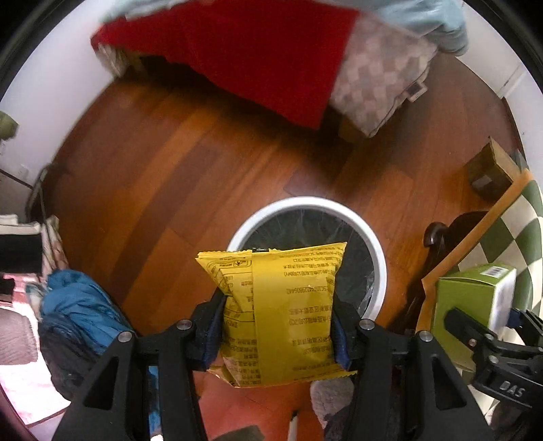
Compare the depth of the red blanket @ (257, 54) and the round white trash bin @ (379, 257). Which is farther?
The red blanket
What's the depth of the yellow snack bag @ (281, 315) in this frame? Report lengths in meters.
0.082 meters
Determine whether the point at (370, 262) is positioned at a distance of less than 0.2 meters from the camera. Reply YES or NO.
NO
I'd like the distance from the camera to the point at (351, 279). Report lengths in meters.
0.358 meters
